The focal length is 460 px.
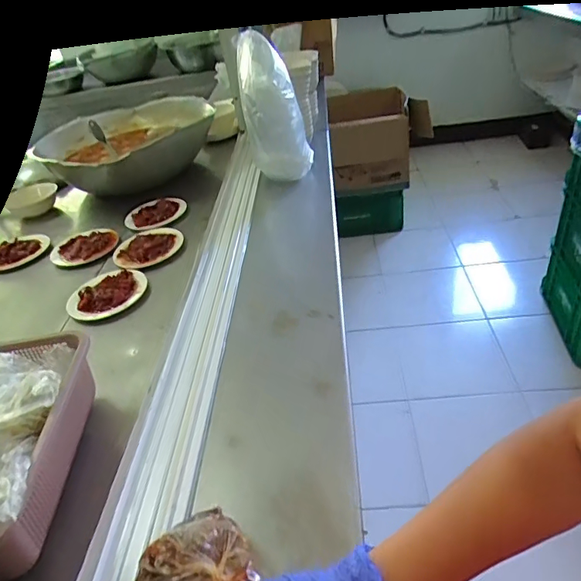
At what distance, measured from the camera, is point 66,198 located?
1334 mm

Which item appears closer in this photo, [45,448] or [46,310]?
[45,448]

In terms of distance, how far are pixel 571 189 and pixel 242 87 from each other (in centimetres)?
126.2

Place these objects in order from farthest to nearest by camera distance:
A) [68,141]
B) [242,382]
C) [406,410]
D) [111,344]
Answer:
1. [406,410]
2. [68,141]
3. [111,344]
4. [242,382]

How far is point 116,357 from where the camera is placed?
2.410 ft

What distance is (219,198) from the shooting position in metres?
1.10

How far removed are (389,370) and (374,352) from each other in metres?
0.10

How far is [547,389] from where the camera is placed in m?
1.70

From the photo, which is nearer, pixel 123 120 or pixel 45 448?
pixel 45 448

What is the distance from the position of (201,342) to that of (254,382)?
0.11 meters

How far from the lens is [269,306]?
29.63 inches

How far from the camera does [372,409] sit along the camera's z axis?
1.75 metres

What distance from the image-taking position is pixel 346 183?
2.35 meters

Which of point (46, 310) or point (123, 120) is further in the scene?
point (123, 120)

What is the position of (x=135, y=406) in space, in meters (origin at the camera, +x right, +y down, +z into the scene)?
(-0.215, 0.161, 0.643)

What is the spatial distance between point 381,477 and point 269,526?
1.39m

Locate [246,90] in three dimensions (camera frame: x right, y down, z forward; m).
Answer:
(-0.096, -0.443, 1.024)

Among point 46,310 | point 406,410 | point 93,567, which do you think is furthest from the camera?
point 406,410

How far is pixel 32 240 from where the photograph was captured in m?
1.10

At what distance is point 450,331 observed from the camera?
6.401 ft

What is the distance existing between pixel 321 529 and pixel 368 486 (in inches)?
54.89

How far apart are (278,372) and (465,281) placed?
1.97 meters

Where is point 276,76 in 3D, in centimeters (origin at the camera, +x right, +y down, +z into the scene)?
(-2.9, -43.3, 93.8)
